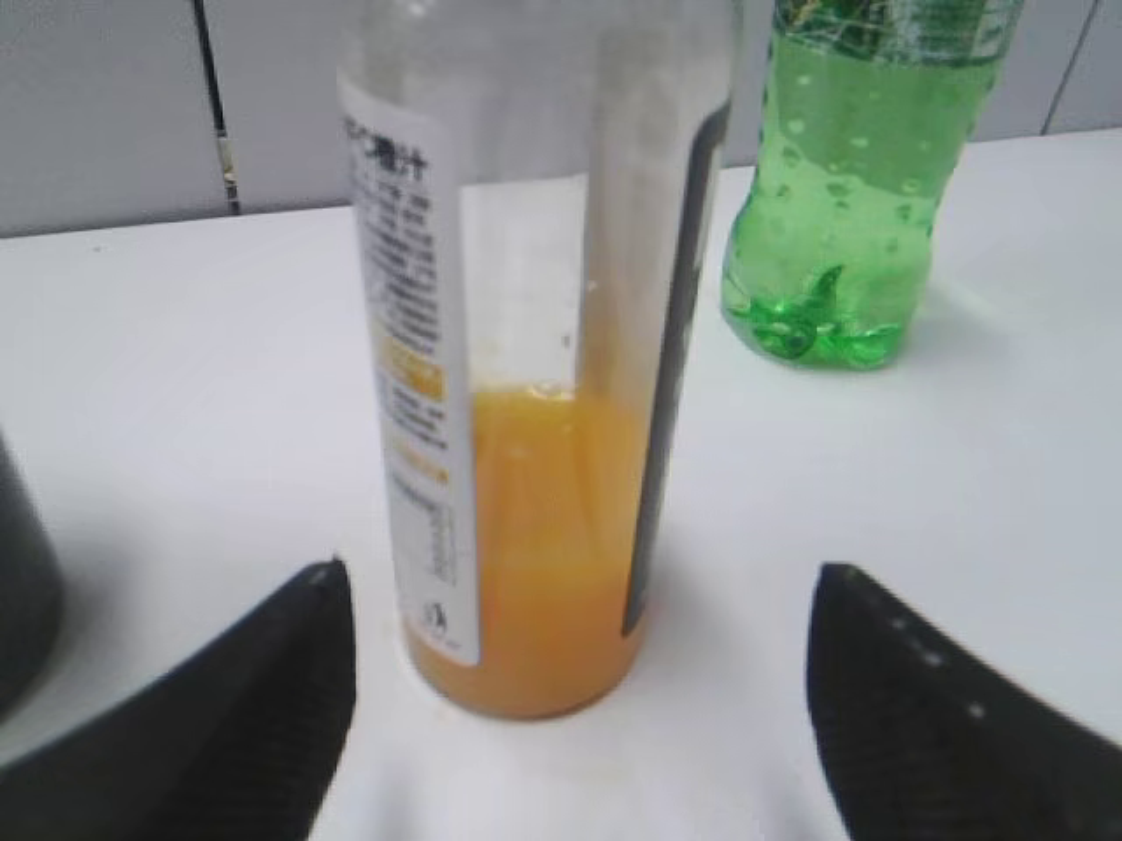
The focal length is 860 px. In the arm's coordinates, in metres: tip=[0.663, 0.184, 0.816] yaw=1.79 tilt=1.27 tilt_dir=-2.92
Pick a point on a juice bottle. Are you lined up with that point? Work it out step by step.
Juice bottle: pixel (547, 403)
Where the gripper would land if lowered vertically: (578, 810)
Gap right in the picture ≈ -0.005 m
Gap up in the picture ≈ 0.020 m
Picture right, in the arm's axes = (cos(yaw), sin(yaw)) = (cos(1.79), sin(1.79)) = (-0.217, 0.976)
Picture up, in the arm's axes = (-sin(yaw), cos(yaw)) = (-0.976, -0.217)
Move = gap right × picture right + gap up × picture up = -0.005 × (-0.217, 0.976) + 0.020 × (-0.976, -0.217) = (-0.018, -0.009) m
Target = tip + move = (0.663, 0.184) + (-0.018, -0.009) = (0.645, 0.175) m
Length of the move = √((-0.018)² + (-0.009)²) = 0.02012 m
Lined up (within 0.02 m)? 0.02012 ≥ 0.02, so no
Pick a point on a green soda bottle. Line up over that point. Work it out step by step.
Green soda bottle: pixel (879, 83)
Where the gripper would land if lowered vertically: (578, 810)
Gap right in the picture ≈ 0.073 m
Gap up in the picture ≈ 0.139 m
Picture right, in the arm's axes = (cos(yaw), sin(yaw)) = (cos(1.79), sin(1.79)) = (-0.217, 0.976)
Picture up, in the arm's axes = (-sin(yaw), cos(yaw)) = (-0.976, -0.217)
Move = gap right × picture right + gap up × picture up = 0.073 × (-0.217, 0.976) + 0.139 × (-0.976, -0.217) = (-0.152, 0.041) m
Target = tip + move = (0.663, 0.184) + (-0.152, 0.041) = (0.511, 0.225) m
Length of the move = √((-0.152)² + 0.041²) = 0.157 m
Lined up before the move (within 0.02 m)? 0.157 ≥ 0.02, so no
